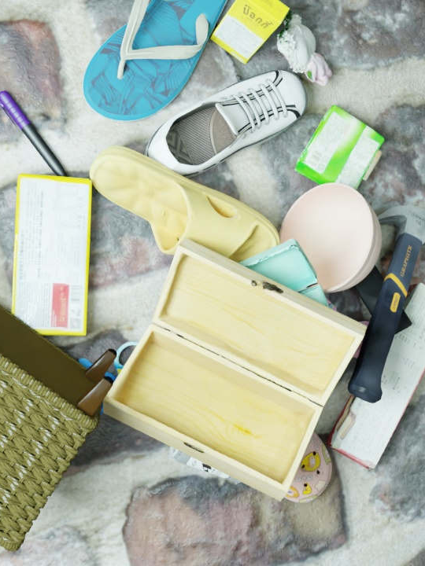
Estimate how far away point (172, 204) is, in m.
0.891
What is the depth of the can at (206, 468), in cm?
96.7
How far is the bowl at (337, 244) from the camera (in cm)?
99.0
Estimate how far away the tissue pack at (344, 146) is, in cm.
103.9
